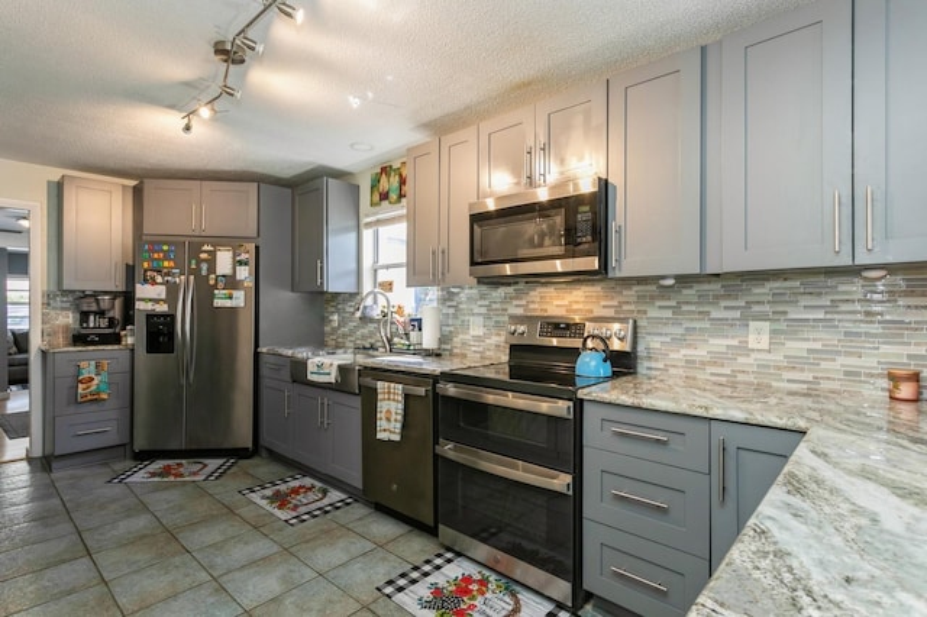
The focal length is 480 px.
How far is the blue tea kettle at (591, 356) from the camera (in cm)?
219.5
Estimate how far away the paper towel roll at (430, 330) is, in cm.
322.3
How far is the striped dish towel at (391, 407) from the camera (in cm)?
261.7
